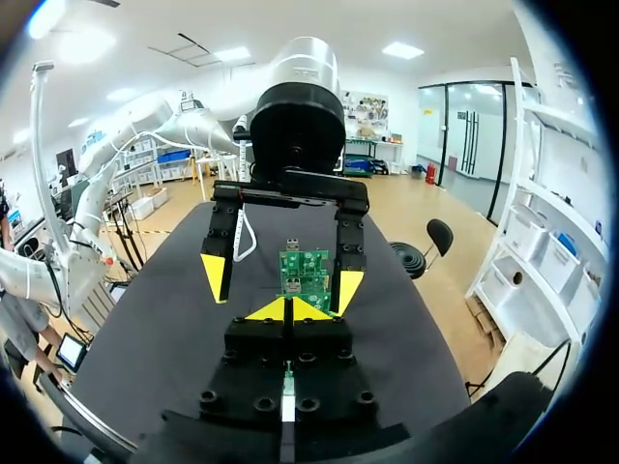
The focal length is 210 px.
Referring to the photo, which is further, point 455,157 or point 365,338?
point 455,157

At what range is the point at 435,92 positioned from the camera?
3.04 metres

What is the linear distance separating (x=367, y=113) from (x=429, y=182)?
204.5cm

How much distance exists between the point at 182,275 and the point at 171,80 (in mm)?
4967

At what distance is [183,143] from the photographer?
1.415 feet

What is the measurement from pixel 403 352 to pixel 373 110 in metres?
4.77

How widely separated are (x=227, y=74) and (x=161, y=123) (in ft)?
13.38

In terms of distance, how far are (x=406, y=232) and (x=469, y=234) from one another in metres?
0.98

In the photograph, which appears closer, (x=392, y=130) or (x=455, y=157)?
(x=455, y=157)

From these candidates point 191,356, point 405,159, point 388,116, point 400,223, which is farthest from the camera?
point 405,159

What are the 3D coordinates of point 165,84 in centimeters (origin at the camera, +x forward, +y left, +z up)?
(306.7, 298.9, 322.2)

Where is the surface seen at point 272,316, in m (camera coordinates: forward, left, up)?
(0.087, 0.012, -0.041)

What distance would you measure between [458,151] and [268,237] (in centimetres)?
442.9

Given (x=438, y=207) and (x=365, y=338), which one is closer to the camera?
(x=365, y=338)

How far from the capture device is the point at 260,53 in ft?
9.81

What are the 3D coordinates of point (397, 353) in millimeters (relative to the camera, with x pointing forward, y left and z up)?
(249, -157, -201)

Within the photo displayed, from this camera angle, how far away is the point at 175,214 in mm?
2525

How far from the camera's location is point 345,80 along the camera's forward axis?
3478 millimetres

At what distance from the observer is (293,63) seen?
182mm

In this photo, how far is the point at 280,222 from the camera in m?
0.65

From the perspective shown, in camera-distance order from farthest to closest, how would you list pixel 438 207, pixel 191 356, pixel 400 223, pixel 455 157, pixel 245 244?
pixel 455 157
pixel 438 207
pixel 400 223
pixel 245 244
pixel 191 356

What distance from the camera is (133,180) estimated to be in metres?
3.73

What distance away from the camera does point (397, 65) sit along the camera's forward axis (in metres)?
3.15
